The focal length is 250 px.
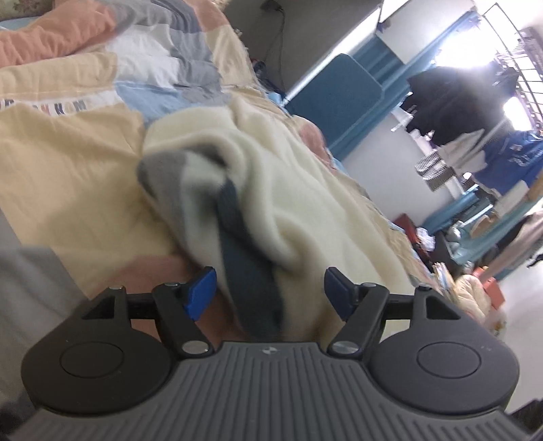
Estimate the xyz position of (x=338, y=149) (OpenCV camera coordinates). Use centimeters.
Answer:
(60.7, -58.0, 221.5)

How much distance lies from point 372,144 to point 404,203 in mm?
699

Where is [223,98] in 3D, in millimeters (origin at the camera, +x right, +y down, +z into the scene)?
(-111, -266, 543)

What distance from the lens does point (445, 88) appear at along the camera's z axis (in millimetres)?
1110

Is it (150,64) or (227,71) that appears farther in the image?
(227,71)

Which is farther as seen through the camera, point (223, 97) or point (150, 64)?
point (223, 97)

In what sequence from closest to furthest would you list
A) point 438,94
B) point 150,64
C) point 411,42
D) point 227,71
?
point 150,64 → point 227,71 → point 438,94 → point 411,42

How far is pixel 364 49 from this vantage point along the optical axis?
172.8 centimetres

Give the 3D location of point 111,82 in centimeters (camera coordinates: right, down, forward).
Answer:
(-25.2, -20.6, 30.6)

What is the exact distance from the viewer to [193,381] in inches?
1.86

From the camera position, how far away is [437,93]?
1.166m

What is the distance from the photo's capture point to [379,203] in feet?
8.044

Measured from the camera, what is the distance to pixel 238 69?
0.664 meters

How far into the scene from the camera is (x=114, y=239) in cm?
18.6

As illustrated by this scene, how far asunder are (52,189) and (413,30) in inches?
96.06

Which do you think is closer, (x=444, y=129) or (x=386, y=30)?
(x=444, y=129)

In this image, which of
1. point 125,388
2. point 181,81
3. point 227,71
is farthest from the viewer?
point 227,71

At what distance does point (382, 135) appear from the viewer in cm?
213.0

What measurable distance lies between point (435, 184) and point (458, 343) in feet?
6.590

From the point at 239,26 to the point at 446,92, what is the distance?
121.8cm

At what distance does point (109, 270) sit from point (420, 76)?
6.600ft

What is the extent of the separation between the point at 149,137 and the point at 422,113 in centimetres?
145.3

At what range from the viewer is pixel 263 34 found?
1218 mm
